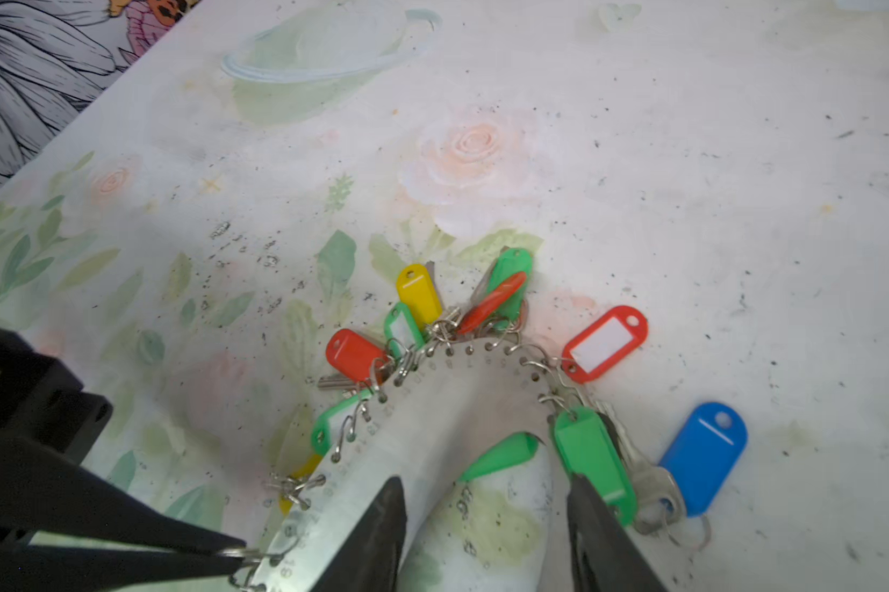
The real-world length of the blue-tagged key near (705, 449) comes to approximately 40 millimeters.
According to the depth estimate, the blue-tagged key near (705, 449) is 154 millimeters from the camera.
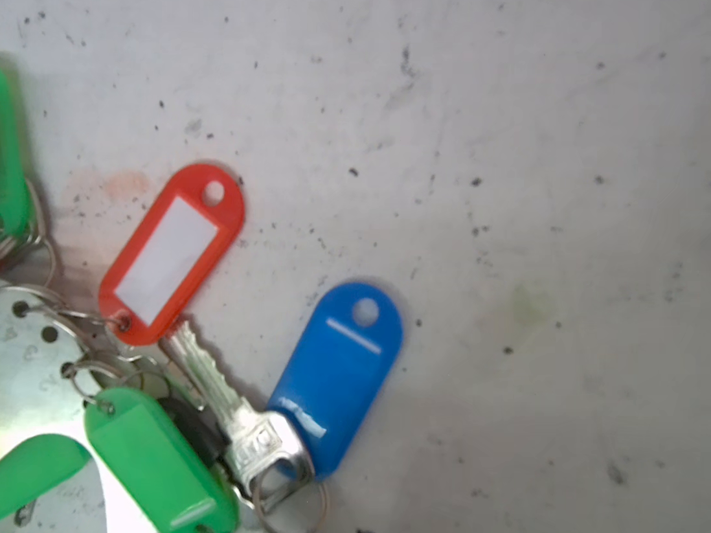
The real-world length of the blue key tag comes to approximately 38 millimeters.
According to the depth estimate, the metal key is 109 millimeters from the camera.
